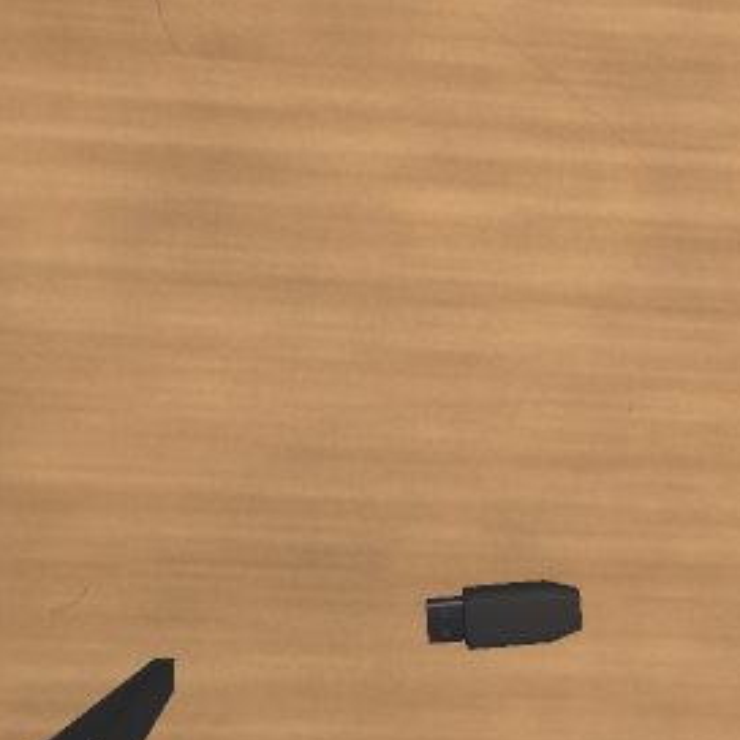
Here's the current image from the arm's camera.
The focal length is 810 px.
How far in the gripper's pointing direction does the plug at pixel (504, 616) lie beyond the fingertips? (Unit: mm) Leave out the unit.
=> 28
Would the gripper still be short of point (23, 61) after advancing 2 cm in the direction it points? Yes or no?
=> Yes.
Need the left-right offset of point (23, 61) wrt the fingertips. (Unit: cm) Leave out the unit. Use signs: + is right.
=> -8.5
